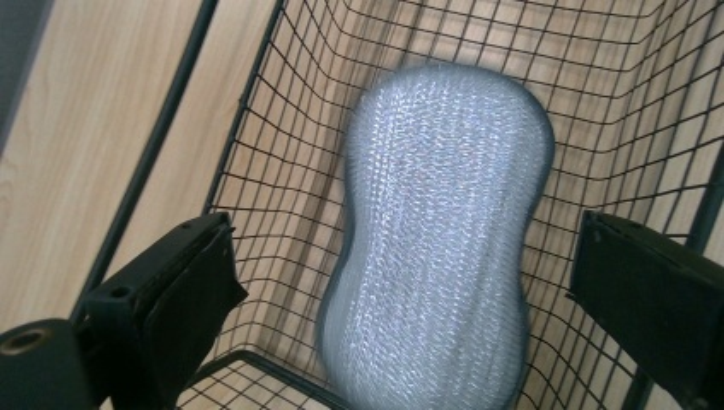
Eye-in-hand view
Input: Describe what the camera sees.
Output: A silvery-grey scrubbing sponge lies in a black wire mesh basket. Two black gripper jaws reach in from the left and right edges of the view. Light wood-grain surface shows through the mesh and beside the basket.
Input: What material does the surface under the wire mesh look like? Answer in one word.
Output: Wood
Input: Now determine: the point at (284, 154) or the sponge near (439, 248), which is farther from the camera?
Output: The point at (284, 154)
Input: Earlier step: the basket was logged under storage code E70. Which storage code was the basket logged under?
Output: E70
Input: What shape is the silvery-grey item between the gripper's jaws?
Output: Rounded, with a narrower middle
